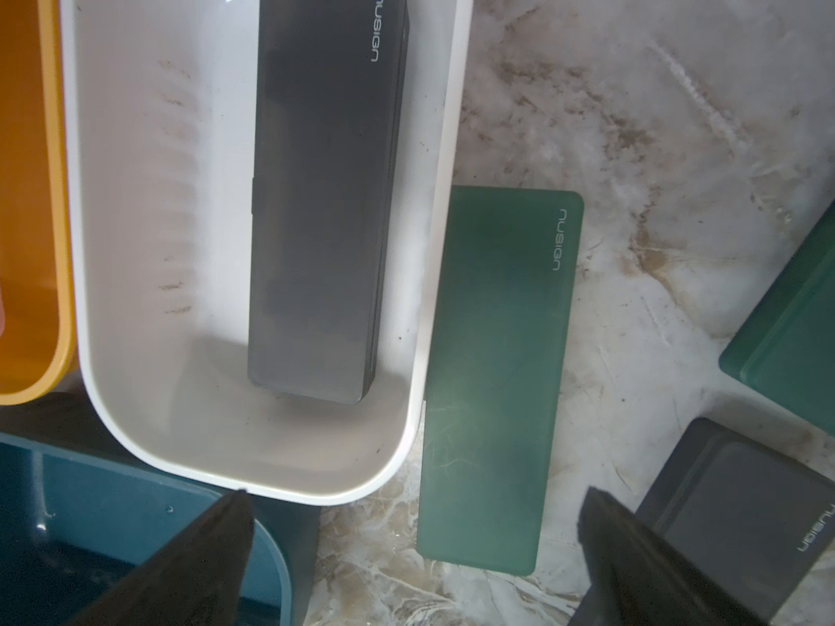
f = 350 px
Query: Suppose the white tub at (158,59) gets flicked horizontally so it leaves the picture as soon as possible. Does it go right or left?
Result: left
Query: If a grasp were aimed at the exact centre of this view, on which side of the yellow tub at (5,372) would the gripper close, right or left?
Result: right
